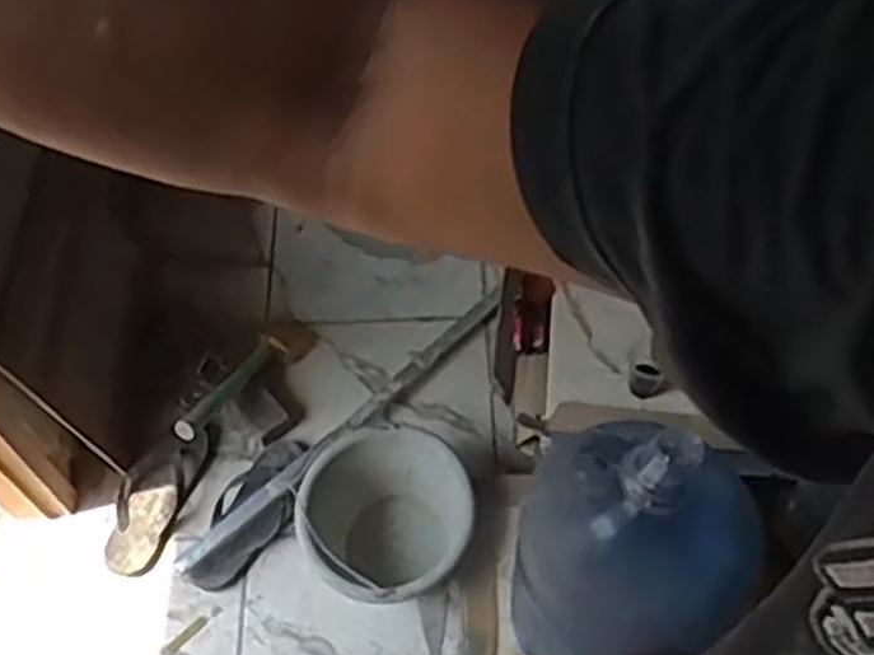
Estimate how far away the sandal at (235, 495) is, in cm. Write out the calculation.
Opposite edges: (288, 440), (211, 591)
Actual size ≈ 27.0 cm
Apparent size = sqrt((288 - 211)^2 + (591 - 440)^2) = 169 px
Focal length ≈ 960 px
Depth = focal length * actual size / apparent size = 960 * 27.0 / 169 = 153.4 cm
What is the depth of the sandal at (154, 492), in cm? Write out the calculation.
Opposite edges: (210, 425), (128, 577)
Actual size ≈ 28.5 cm
Apparent size = sqrt((210 - 128)^2 + (577 - 425)^2) = 173 px
Depth = focal length * actual size / apparent size = 960 * 28.5 / 173 = 158.2 cm
